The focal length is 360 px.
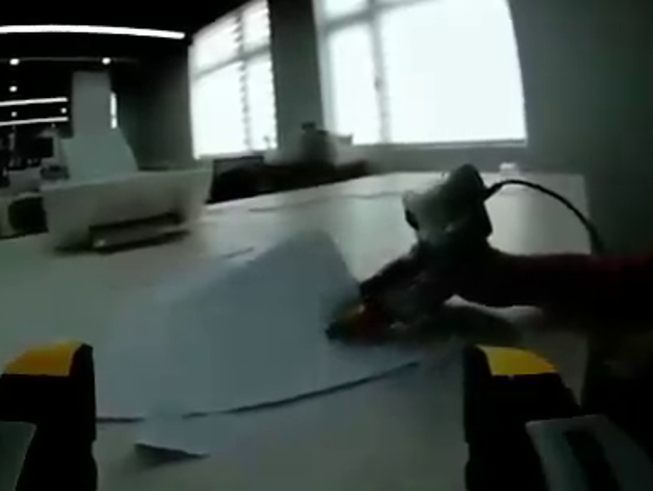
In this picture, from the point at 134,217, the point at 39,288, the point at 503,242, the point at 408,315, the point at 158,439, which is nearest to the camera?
the point at 158,439

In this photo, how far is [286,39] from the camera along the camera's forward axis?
3.15 metres

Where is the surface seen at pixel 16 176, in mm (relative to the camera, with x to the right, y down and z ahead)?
(-3160, -570, 2584)

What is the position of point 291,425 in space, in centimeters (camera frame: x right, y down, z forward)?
(-1.9, 12.7, 22.6)

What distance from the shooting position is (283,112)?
11.231ft

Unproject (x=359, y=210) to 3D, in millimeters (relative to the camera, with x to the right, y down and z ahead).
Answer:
(97, -100, 1039)

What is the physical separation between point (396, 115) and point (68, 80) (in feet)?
17.14

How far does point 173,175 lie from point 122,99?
5.78 metres

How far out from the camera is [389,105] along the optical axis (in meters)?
2.77

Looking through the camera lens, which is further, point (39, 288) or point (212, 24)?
point (212, 24)

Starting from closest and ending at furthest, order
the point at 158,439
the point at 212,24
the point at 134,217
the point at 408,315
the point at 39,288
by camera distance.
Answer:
the point at 158,439
the point at 408,315
the point at 39,288
the point at 134,217
the point at 212,24

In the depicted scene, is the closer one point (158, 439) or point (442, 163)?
point (158, 439)

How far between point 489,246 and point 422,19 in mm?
2726

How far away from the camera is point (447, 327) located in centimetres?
34.9

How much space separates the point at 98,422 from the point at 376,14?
3199mm

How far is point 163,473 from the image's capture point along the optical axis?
17.0cm

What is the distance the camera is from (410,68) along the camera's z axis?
255.2 cm

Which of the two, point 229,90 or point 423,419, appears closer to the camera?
point 423,419

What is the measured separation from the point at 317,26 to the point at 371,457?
135.88 inches

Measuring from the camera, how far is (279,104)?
11.212ft

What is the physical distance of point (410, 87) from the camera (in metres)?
2.60

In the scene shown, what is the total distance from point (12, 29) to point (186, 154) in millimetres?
3065

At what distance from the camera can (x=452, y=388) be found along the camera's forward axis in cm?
25.5
